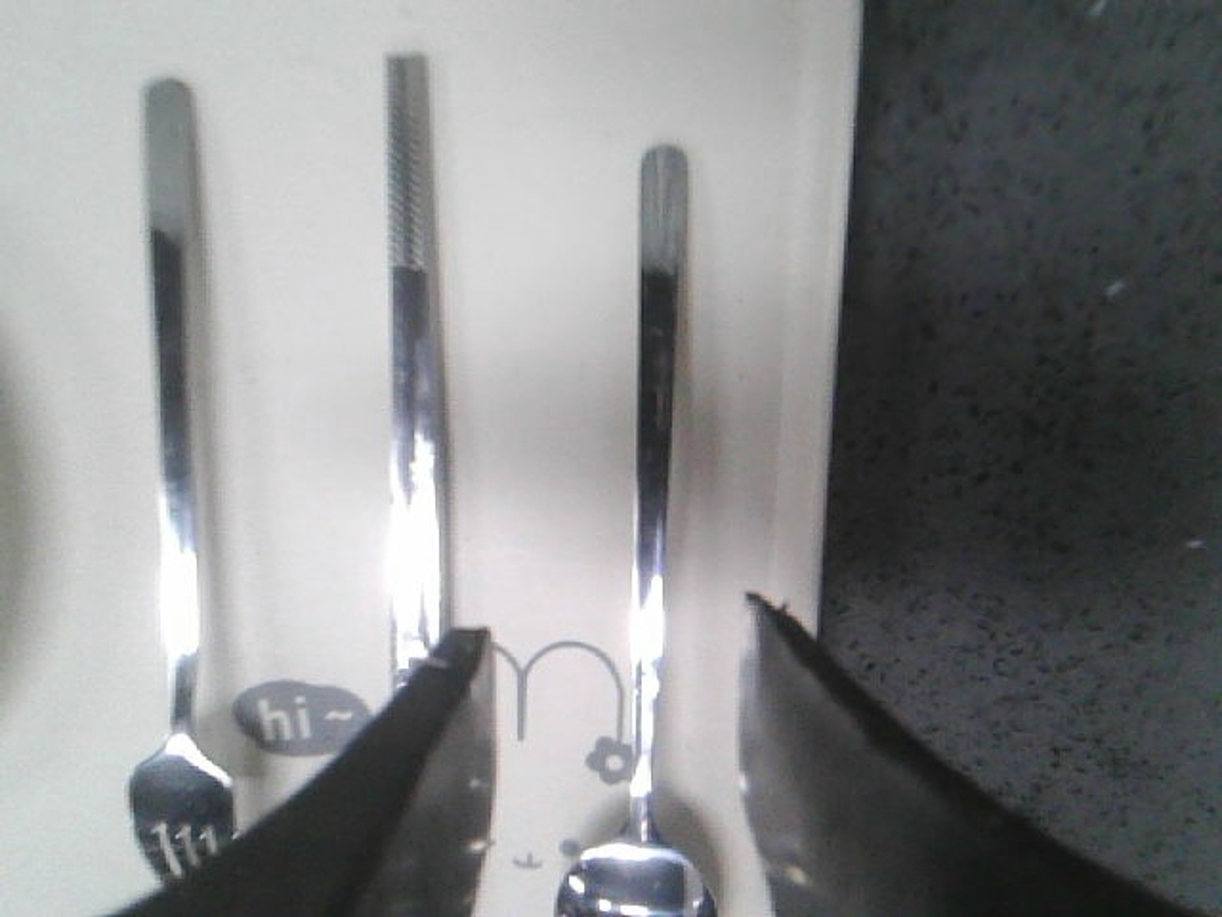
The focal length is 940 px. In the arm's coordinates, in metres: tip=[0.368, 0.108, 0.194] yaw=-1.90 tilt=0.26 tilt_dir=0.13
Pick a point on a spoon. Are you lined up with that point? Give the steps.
Spoon: pixel (653, 480)
Spot straight below the gripper: (671, 533)
Error right in the picture ~ -0.004 m
Error up in the picture ~ 0.012 m
Picture right, in the arm's axes = (cos(yaw), sin(yaw)) = (cos(-1.90), sin(-1.90)) = (-0.323, -0.946)
Picture up, in the arm's axes = (-sin(yaw), cos(yaw)) = (0.946, -0.323)
Move = error right * picture right + error up * picture up = -0.004 * (-0.323, -0.946) + 0.012 * (0.946, -0.323) = (0.013, 0.000) m
New position = tip + move = (0.368, 0.108) + (0.013, 0.000) = (0.381, 0.108) m
Length of the move = sqrt(0.013**2 + 0.000**2) = 0.013 m
Lined up (within 0.02 m)? 0.013 < 0.02, so yes
